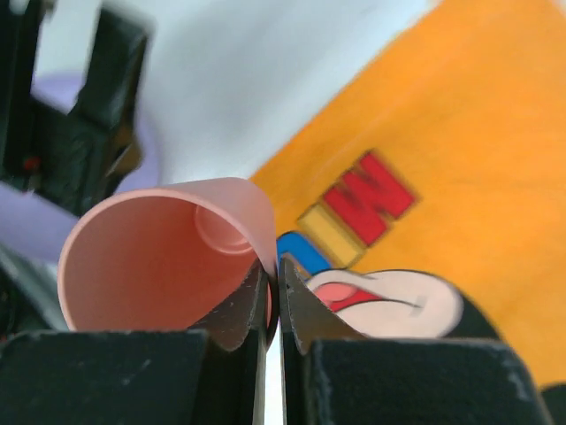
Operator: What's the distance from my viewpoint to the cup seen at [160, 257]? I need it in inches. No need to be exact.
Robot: 7in
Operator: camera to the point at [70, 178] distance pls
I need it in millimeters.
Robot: 175mm
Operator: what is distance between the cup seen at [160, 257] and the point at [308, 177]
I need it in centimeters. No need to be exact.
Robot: 20cm
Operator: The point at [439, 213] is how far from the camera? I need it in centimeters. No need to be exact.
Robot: 35cm
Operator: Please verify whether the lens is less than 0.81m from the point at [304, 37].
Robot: Yes
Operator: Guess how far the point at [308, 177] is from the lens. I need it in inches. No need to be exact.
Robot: 14in
